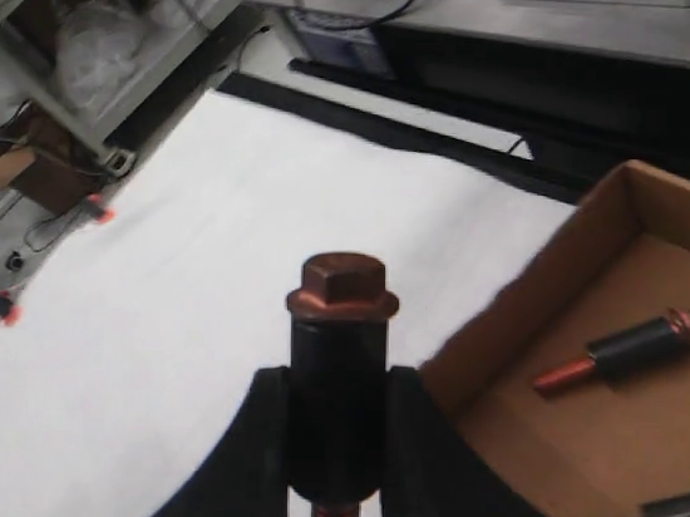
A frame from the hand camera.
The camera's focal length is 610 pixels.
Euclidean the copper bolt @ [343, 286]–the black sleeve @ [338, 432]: 25 mm
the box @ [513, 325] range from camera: 291 mm
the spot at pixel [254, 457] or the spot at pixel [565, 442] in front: the spot at pixel [254, 457]
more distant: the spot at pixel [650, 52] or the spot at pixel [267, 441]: the spot at pixel [650, 52]
